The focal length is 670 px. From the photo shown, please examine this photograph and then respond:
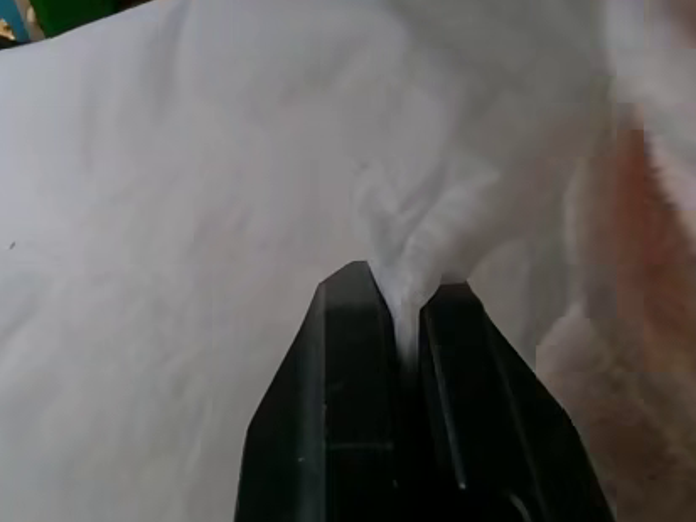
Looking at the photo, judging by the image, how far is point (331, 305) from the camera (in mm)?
80

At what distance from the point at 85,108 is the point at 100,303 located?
49 millimetres

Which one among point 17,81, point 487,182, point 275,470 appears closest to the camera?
point 275,470

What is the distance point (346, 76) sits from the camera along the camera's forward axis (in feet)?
0.423

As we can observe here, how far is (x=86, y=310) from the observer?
12.1cm

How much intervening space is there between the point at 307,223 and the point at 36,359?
0.182 ft

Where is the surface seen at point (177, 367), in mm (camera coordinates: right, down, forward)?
(-29, 18, 111)

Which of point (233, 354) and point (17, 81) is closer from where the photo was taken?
point (233, 354)

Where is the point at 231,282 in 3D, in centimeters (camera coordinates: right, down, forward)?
(-2.0, 0.4, 11.5)

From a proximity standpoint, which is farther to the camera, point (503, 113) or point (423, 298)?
point (503, 113)

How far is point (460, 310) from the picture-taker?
77 mm

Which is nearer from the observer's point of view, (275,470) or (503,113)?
(275,470)

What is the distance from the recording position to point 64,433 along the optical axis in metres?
0.111

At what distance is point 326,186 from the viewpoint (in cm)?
11.9

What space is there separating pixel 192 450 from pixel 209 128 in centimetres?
6.2

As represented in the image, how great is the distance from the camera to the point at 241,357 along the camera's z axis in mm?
109

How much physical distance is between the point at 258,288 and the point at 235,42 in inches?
2.30

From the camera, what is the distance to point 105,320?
11.9cm

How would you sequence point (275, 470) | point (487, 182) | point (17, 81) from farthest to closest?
point (17, 81), point (487, 182), point (275, 470)

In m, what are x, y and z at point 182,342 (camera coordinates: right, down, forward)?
(-0.028, 0.014, 0.113)

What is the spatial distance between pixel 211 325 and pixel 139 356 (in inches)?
0.56

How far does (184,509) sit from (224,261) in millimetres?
41

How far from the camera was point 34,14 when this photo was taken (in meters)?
0.324
